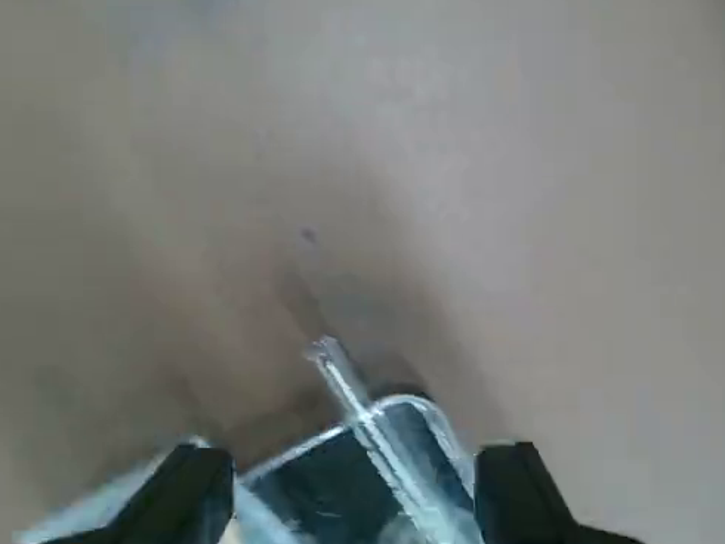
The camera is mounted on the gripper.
[request] Tell me if the rod at pixel (375, 433) is beyond 80cm from the camera.
[reply] nope
[request] Compute the depth of the surface at (333, 345) in camera coordinates.
[reply] 35.8cm, roughly.
[request] how far is the surface at (339, 241) from the rod at pixel (375, 433) in real life
[reply] The distance is about 12.4cm.
